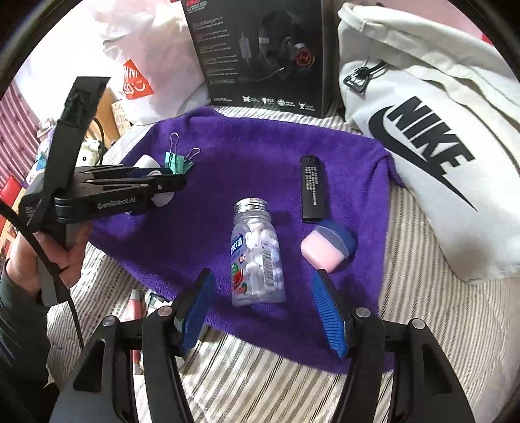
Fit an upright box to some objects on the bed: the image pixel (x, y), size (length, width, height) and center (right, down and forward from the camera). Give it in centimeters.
clear plastic gum bottle: [257, 276]; [8.1, 3.5, 4.0]; [-0.2, 3.0, 15.0] cm

